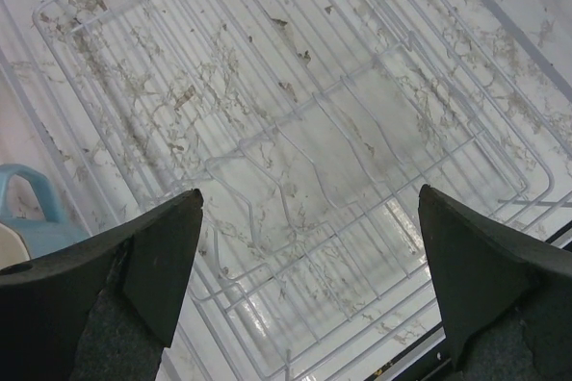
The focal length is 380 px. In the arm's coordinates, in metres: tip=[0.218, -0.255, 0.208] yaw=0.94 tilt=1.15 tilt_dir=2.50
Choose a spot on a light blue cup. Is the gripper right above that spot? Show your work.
Light blue cup: pixel (48, 236)
Spot straight below the gripper: (308, 231)
Gap right in the picture ≈ -0.173 m
Gap up in the picture ≈ -0.009 m
Picture right, in the arm's axes = (cos(yaw), sin(yaw)) = (cos(0.94), sin(0.94)) = (0.590, 0.808)
Picture up, in the arm's axes = (-sin(yaw), cos(yaw)) = (-0.808, 0.590)
Move = gap right * picture right + gap up * picture up = -0.173 * (0.590, 0.808) + (-0.009) * (-0.808, 0.590) = (-0.095, -0.145) m
Goal = tip + move = (0.218, -0.255) + (-0.095, -0.145) = (0.123, -0.400) m
Length of the move = sqrt((-0.095)^2 + (-0.145)^2) = 0.173 m
Lined up (within 0.02 m)? 0.173 >= 0.02, so no
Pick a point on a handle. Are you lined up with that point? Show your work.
Handle: pixel (39, 183)
Spot straight below the gripper: (308, 231)
Gap right in the picture ≈ -0.203 m
Gap up in the picture ≈ 0.032 m
Picture right, in the arm's axes = (cos(yaw), sin(yaw)) = (cos(0.94), sin(0.94)) = (0.590, 0.808)
Picture up, in the arm's axes = (-sin(yaw), cos(yaw)) = (-0.808, 0.590)
Move = gap right * picture right + gap up * picture up = -0.203 * (0.590, 0.808) + 0.032 * (-0.808, 0.590) = (-0.146, -0.145) m
Goal = tip + move = (0.218, -0.255) + (-0.146, -0.145) = (0.072, -0.400) m
Length of the move = sqrt((-0.146)^2 + (-0.145)^2) = 0.206 m
Lined up (within 0.02 m)? 0.206 >= 0.02, so no
